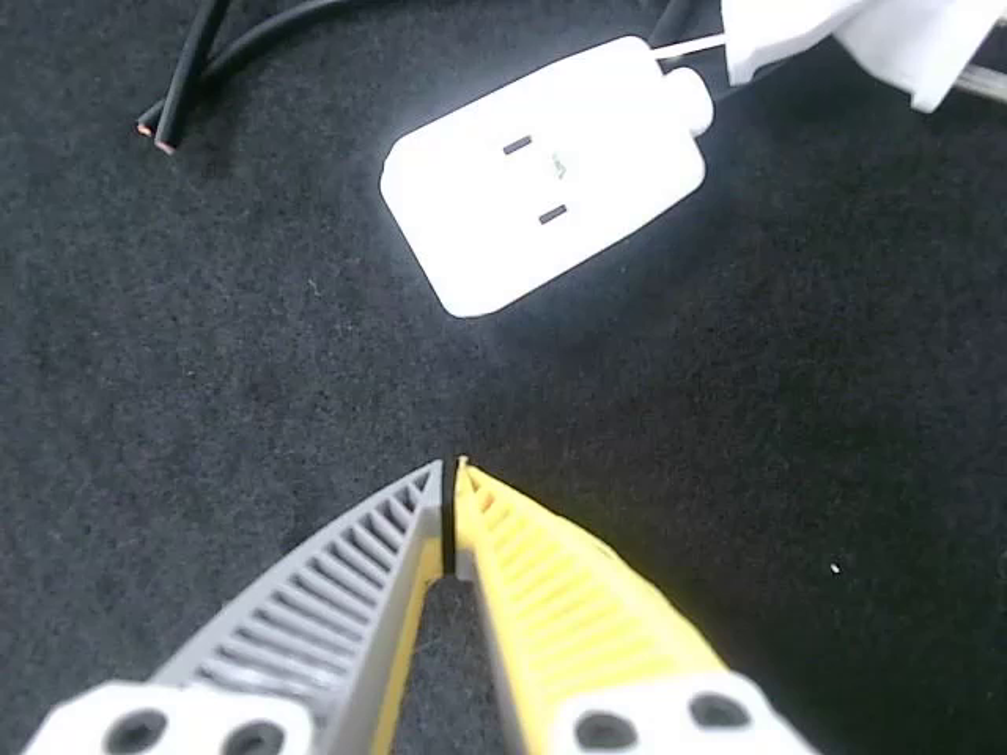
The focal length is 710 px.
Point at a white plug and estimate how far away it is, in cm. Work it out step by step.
Position in the image: (515, 187)
Opposite edges: (411, 244), (703, 83)
Size in pixels = sqrt((703 - 411)^2 + (244 - 83)^2) = 333 px
Real size ≈ 5.4 cm
Distance from the camera = focal length * real size / size in pixels = 710 * 5.4 / 333 = 11.5 cm
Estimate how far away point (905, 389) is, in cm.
12.9
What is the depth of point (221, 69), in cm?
14.7
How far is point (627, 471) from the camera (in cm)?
13.3
